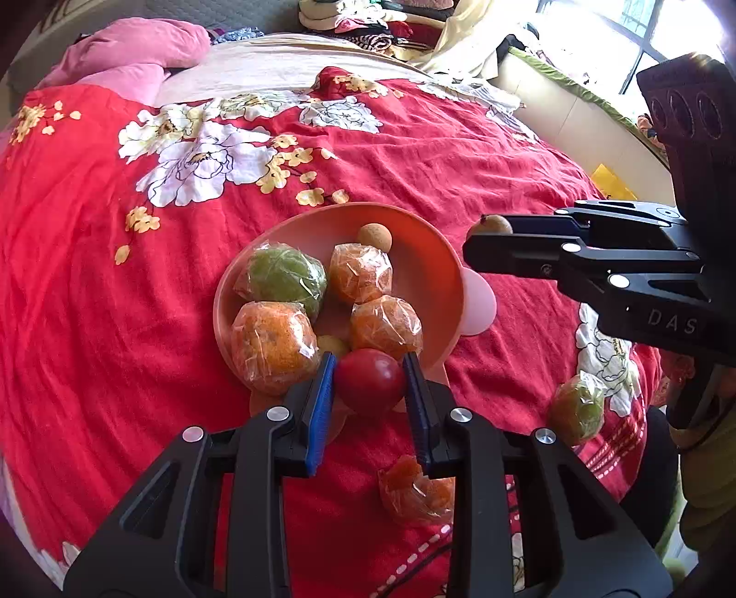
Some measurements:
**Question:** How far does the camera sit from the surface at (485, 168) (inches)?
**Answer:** 11.3 inches

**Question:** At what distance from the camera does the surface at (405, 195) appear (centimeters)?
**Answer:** 23.4 centimeters

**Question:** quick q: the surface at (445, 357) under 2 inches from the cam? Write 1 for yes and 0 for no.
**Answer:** 0

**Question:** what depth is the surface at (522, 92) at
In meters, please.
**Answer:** 1.235 meters

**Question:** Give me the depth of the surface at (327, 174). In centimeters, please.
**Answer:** 22.8 centimeters

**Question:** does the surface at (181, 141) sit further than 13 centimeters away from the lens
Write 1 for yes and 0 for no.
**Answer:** 1

